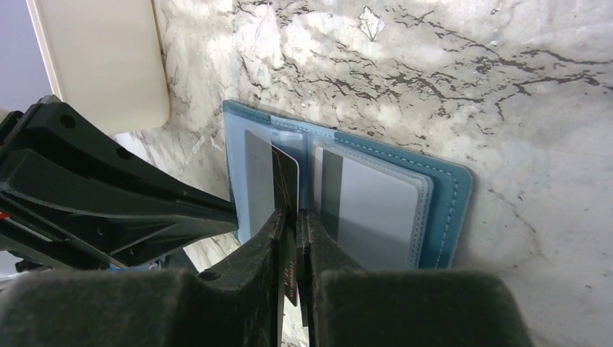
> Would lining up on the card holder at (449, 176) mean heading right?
Yes
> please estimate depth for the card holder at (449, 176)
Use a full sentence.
The range from the camera to the card holder at (449, 176) is 9.9 centimetres.
